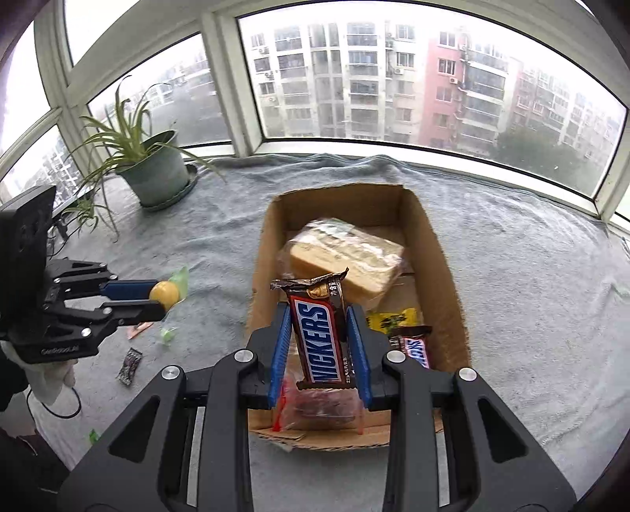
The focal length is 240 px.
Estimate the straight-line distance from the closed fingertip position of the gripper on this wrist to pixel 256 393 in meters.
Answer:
0.067

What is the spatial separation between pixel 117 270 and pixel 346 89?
0.515m

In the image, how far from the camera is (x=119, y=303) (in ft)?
0.451

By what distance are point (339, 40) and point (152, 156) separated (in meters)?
0.373

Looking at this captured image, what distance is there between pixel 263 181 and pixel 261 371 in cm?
38.5

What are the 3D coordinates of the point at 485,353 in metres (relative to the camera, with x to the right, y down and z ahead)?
(0.177, 0.110, 0.191)

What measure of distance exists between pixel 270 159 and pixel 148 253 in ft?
0.945

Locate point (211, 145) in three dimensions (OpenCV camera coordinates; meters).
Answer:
(-0.254, -0.252, 0.513)

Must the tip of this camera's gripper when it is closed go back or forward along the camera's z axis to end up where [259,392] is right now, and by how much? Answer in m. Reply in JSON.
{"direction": "back", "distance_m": 0.063}

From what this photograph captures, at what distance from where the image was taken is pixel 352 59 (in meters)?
0.312

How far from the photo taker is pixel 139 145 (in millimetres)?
341

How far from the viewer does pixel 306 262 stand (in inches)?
9.08

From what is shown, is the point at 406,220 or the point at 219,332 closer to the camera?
the point at 219,332

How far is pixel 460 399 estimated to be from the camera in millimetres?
55

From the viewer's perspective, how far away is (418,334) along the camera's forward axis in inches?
7.98

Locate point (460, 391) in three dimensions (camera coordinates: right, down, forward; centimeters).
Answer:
(4.6, 4.5, 5.7)

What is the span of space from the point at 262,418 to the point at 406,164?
425 mm

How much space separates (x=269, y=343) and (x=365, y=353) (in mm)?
36

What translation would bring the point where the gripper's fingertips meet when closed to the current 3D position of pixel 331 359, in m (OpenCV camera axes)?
(0.007, 0.019, -0.017)

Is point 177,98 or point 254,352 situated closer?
point 254,352

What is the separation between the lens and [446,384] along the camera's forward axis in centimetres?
6.6

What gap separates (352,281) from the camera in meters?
0.211

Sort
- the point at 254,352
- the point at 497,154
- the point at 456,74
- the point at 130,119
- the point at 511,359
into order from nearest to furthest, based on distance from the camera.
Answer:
the point at 254,352
the point at 511,359
the point at 456,74
the point at 130,119
the point at 497,154

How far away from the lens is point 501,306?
0.219m

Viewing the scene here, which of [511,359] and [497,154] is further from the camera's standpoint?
[497,154]

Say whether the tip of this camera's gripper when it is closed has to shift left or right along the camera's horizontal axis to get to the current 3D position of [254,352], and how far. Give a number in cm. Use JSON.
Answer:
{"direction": "left", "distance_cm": 2.3}

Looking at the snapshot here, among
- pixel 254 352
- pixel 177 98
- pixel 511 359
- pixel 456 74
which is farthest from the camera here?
pixel 177 98
